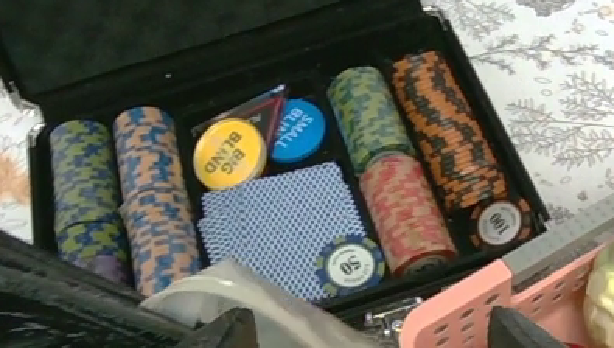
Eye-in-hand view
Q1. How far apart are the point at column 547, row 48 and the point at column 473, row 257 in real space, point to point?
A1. Around 20.2 centimetres.

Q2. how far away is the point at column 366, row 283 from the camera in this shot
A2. Around 37.7 centimetres.

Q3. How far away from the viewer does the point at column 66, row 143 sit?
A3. Around 45.3 centimetres.

